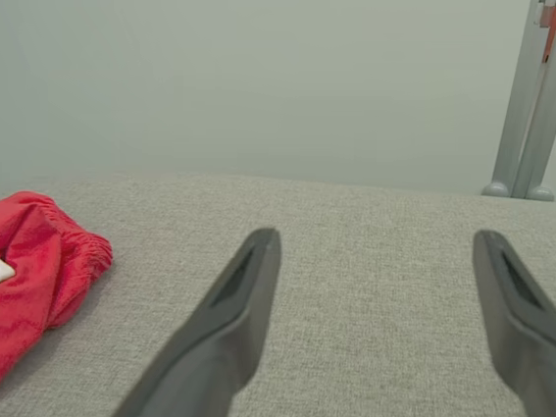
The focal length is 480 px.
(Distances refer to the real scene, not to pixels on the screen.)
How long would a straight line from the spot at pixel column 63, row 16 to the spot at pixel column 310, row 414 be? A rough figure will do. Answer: It's about 67 cm.
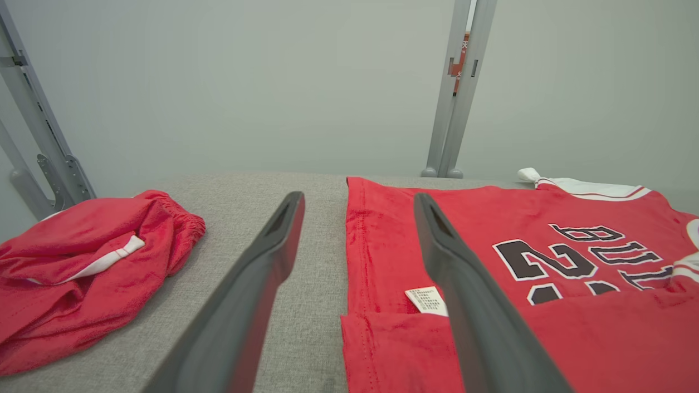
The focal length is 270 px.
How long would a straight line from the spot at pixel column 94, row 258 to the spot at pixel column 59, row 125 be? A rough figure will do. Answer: It's about 79 cm.
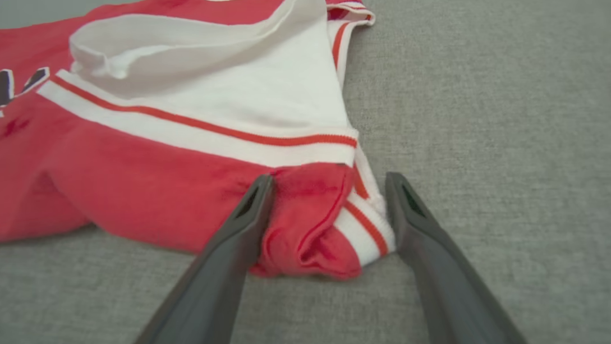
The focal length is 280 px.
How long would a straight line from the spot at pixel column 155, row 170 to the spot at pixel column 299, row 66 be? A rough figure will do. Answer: It's about 8 cm.
